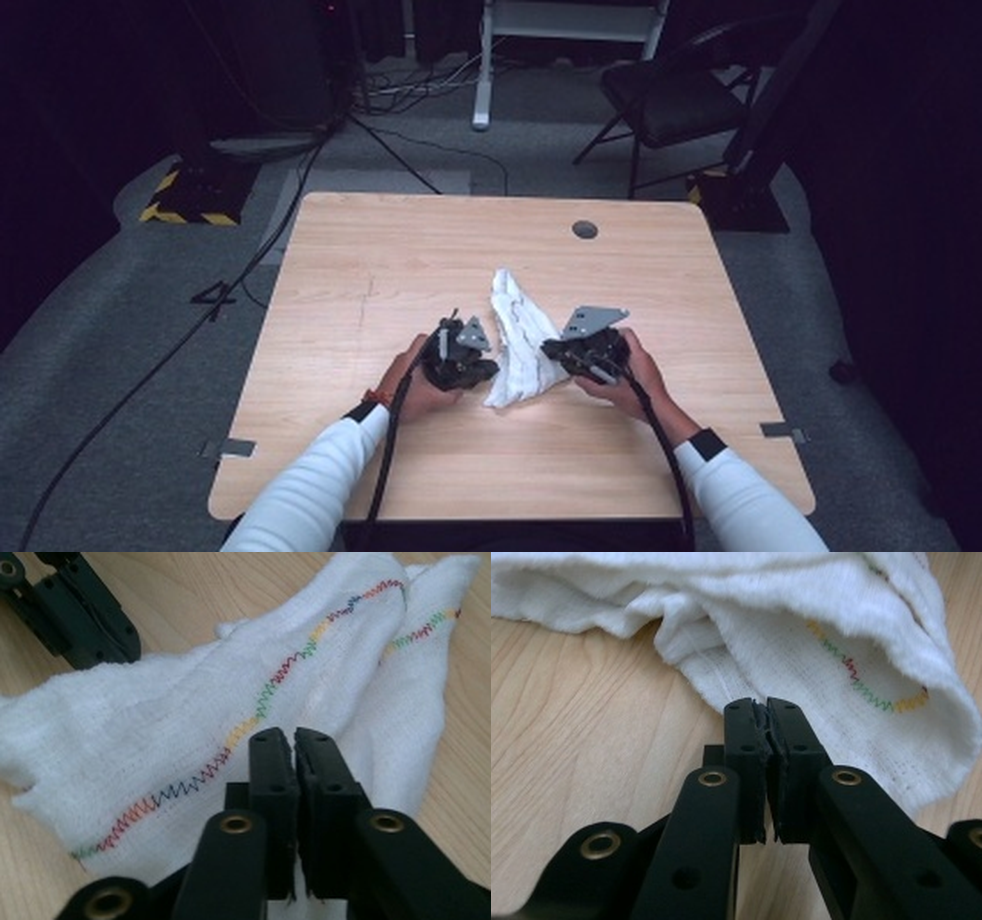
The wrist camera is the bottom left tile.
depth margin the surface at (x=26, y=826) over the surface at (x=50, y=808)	39 mm
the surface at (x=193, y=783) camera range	101 mm
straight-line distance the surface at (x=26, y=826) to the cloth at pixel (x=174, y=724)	71 mm
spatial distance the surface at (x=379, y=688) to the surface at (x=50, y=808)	128 mm
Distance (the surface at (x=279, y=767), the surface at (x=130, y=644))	95 mm
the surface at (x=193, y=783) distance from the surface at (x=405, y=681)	107 mm
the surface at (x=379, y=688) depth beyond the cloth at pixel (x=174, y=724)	59 mm
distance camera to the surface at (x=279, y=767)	83 mm
